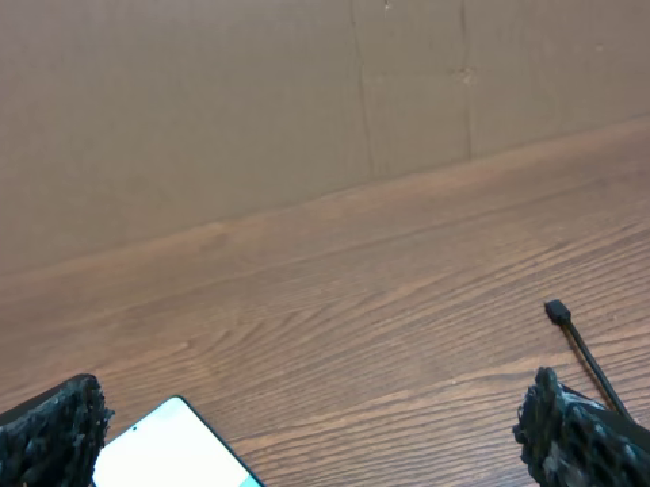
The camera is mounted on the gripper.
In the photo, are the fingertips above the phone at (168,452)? yes
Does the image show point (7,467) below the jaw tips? yes
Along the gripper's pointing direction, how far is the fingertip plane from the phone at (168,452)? about 13.1 centimetres
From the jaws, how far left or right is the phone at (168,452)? 10.3 centimetres left
